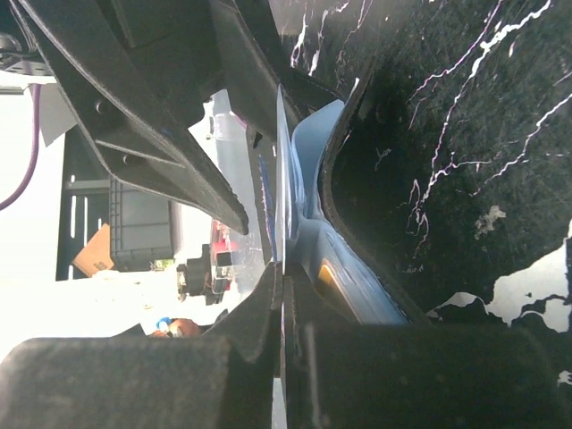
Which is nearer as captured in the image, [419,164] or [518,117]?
[518,117]

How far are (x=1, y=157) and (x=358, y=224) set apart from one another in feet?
9.430

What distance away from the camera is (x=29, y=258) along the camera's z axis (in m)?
2.376

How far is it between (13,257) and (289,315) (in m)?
2.820

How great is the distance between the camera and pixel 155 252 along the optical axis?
2258mm

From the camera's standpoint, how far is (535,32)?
0.089 metres

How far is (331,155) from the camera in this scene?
0.127 meters

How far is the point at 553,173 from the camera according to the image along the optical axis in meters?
0.087

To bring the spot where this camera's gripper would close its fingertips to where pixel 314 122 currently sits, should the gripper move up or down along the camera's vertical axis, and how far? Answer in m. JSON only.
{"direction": "up", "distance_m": 0.053}

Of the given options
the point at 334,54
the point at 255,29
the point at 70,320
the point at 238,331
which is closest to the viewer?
the point at 238,331

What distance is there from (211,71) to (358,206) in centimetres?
10.3

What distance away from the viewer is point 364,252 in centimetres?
11.7

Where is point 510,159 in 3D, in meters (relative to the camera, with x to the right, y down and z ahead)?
(0.058, -0.014, 0.098)

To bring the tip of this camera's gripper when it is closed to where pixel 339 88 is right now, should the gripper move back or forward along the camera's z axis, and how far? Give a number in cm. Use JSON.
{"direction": "forward", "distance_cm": 5.4}

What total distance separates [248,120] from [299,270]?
0.341ft

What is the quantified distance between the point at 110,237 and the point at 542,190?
242.1 centimetres

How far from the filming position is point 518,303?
98 millimetres

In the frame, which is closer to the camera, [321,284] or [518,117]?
[518,117]

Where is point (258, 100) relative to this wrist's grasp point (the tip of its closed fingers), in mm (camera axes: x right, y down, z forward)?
(-13, -74, 35)

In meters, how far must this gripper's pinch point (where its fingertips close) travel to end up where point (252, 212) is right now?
0.343

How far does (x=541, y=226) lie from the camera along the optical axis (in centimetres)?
9.1

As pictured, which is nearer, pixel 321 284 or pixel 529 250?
pixel 529 250

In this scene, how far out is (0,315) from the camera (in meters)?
1.910

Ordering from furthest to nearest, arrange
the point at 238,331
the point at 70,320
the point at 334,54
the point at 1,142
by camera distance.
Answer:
the point at 1,142
the point at 70,320
the point at 334,54
the point at 238,331

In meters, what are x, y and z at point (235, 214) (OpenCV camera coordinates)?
(-0.020, 0.000, 0.154)

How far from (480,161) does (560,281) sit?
0.125ft

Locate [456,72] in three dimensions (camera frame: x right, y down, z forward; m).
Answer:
(0.051, -0.043, 0.116)
